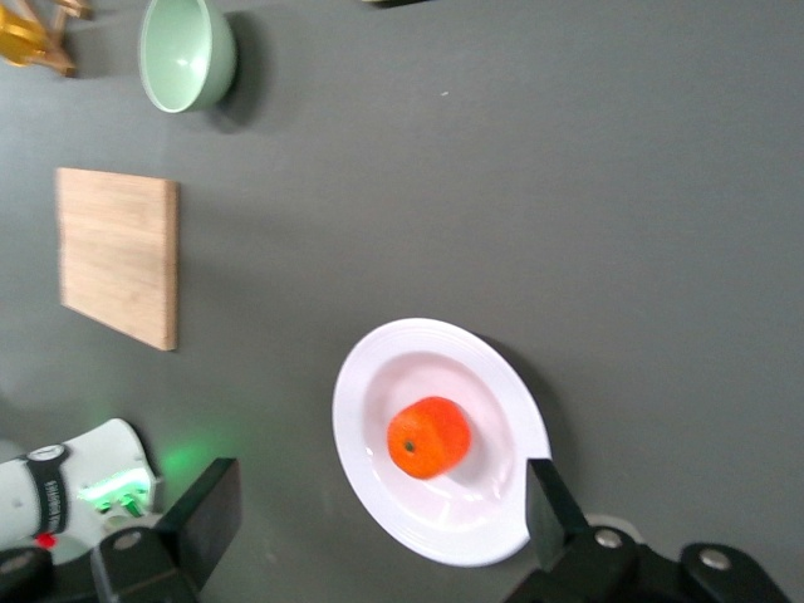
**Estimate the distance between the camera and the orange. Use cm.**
Looks like 39.2cm.

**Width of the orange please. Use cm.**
7.0cm, roughly.

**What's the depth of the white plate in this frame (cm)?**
The camera is 42.2cm from the white plate.

